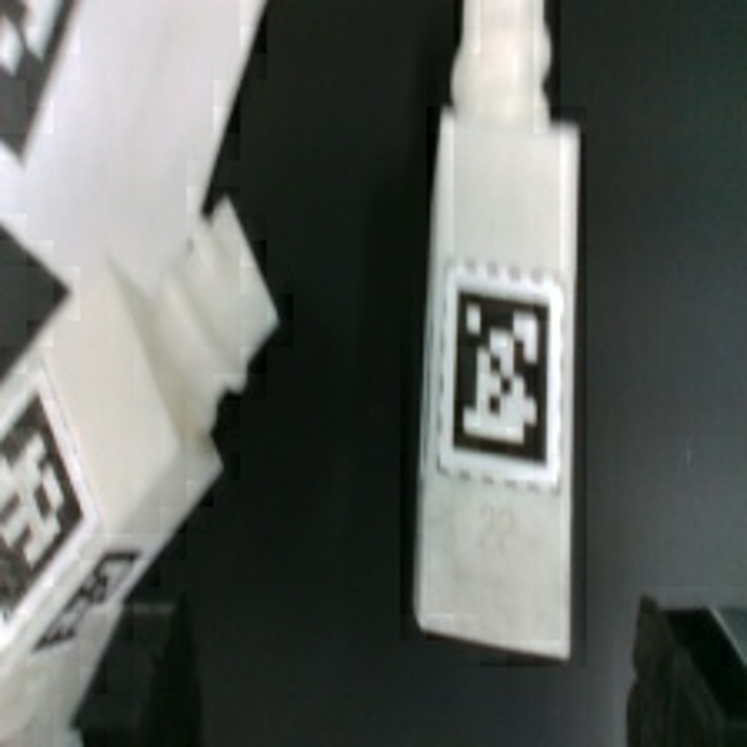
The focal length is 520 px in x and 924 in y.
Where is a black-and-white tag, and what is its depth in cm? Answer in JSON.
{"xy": [501, 371], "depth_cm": 11.3}
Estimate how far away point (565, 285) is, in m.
0.114
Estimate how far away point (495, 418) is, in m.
0.112
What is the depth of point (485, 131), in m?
0.118
